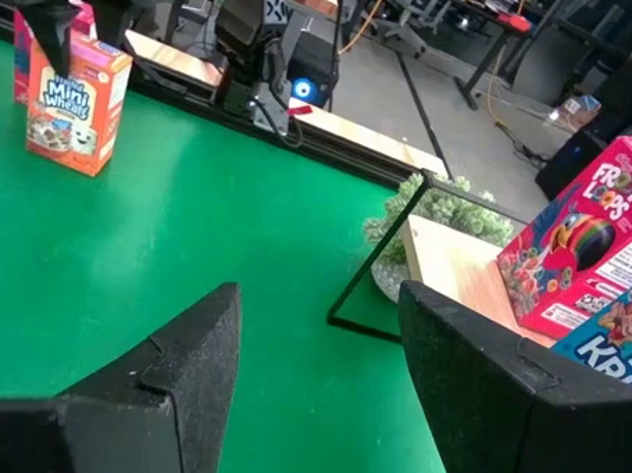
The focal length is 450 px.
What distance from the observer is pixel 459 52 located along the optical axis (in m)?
4.769

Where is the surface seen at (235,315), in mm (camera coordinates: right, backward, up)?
(-17, -94, -16)

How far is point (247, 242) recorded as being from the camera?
19.00 inches

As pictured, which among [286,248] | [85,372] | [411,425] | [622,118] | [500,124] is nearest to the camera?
[85,372]

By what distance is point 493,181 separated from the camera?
326.2 cm

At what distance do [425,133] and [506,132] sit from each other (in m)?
1.320

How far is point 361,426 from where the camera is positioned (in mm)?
380

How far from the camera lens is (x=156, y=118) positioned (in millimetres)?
575

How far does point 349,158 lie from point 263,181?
0.559ft

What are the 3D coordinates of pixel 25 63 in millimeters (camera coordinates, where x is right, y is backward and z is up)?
(-303, -450, 182)

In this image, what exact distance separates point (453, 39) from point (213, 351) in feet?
17.278

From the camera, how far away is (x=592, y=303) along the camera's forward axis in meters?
0.295

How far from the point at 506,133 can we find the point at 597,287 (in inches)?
172.49

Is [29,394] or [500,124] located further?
[500,124]

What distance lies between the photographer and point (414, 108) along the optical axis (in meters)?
3.691

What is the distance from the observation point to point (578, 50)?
441.0 centimetres

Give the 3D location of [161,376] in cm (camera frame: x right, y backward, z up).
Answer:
(-2.1, -6.2, -1.9)

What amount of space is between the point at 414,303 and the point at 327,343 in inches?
13.54

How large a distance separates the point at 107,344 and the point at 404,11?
16.573 ft

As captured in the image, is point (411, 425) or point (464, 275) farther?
point (411, 425)

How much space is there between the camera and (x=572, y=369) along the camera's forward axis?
68 mm

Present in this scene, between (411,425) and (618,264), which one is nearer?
(618,264)

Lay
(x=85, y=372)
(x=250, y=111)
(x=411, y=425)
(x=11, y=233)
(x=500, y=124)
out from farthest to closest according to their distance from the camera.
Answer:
1. (x=500, y=124)
2. (x=250, y=111)
3. (x=411, y=425)
4. (x=11, y=233)
5. (x=85, y=372)
